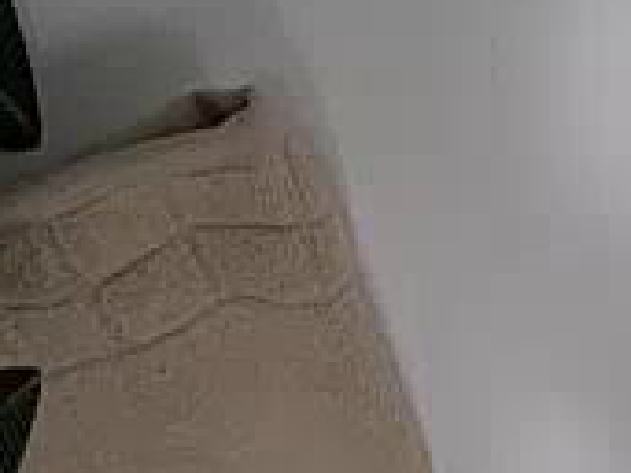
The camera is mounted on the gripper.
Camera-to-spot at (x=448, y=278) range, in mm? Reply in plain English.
The photo places the spot at (x=448, y=278) at a depth of 268 mm.
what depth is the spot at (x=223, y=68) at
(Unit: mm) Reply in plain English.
Seen from the camera, the spot at (x=223, y=68) lies at a depth of 193 mm.
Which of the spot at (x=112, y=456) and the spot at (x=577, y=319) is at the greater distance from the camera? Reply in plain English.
Comparing how far the spot at (x=112, y=456) and the spot at (x=577, y=319) are from the camera, the farther is the spot at (x=577, y=319).
